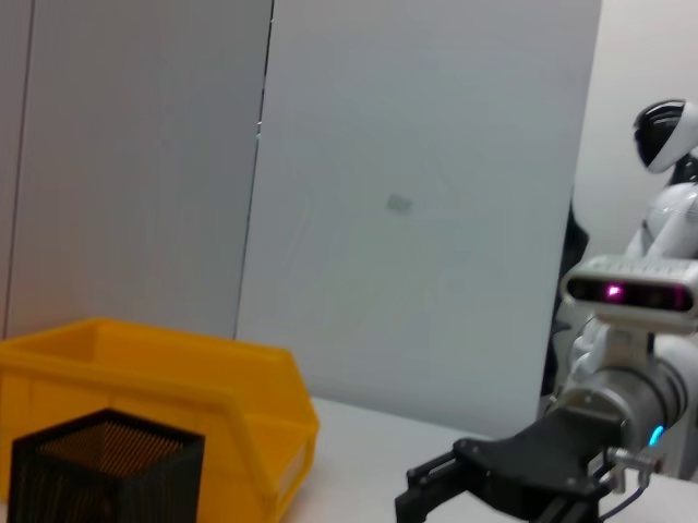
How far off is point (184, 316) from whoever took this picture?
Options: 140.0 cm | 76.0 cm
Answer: 76.0 cm
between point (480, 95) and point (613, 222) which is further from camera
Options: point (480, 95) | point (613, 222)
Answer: point (613, 222)
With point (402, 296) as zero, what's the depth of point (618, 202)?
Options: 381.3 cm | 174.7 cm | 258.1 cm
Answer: 174.7 cm
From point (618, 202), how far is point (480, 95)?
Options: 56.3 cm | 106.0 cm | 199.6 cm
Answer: 199.6 cm
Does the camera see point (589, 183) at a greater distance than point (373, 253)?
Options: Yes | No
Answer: Yes
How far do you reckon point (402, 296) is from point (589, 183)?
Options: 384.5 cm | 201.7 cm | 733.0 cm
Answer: 201.7 cm
